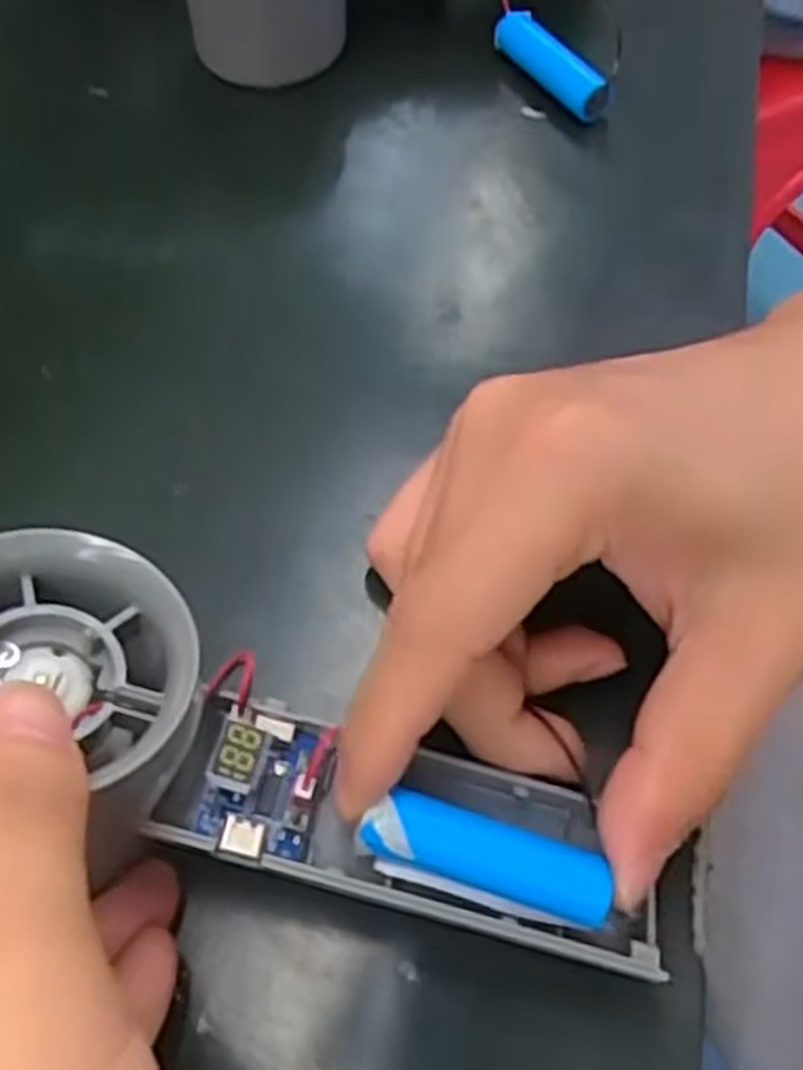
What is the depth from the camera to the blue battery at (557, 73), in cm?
34.6
